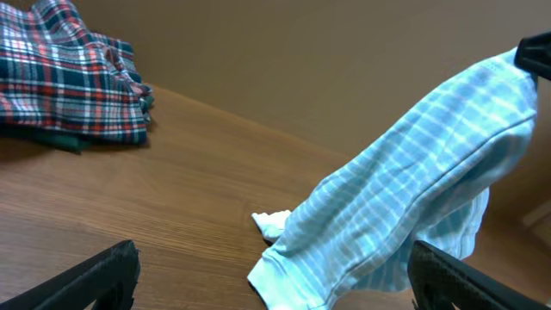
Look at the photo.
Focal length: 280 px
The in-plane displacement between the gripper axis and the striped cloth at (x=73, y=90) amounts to 22.7 centimeters to the left and 0.1 centimeters up.
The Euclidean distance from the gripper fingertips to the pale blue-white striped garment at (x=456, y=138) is 15.3 centimeters.
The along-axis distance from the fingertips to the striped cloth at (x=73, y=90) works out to 24.0 centimeters.
